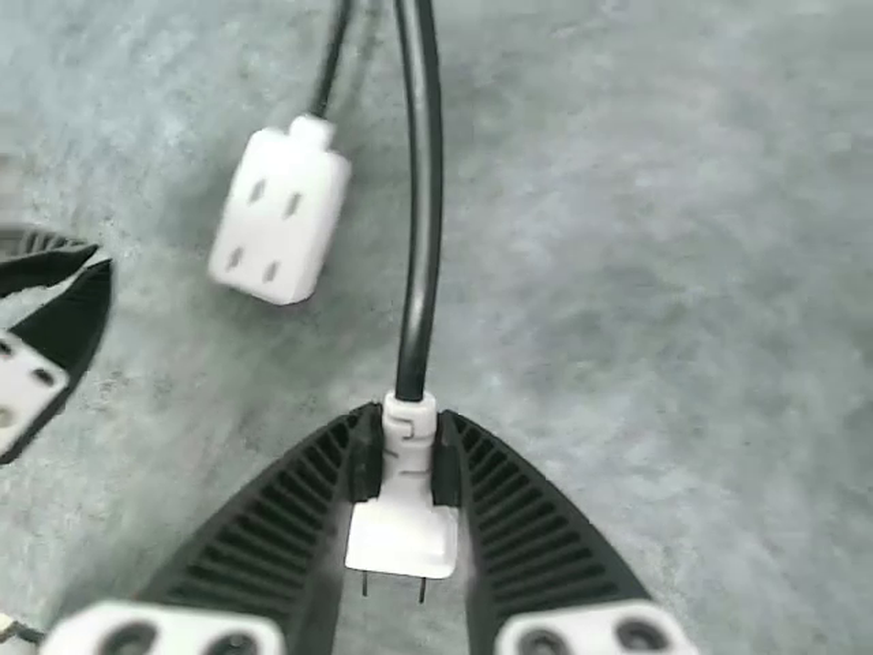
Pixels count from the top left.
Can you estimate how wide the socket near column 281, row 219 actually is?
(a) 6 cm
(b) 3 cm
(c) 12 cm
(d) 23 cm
b

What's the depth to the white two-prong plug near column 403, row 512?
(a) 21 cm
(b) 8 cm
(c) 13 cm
c

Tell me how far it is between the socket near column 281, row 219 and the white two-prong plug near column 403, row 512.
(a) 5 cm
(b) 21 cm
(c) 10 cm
c

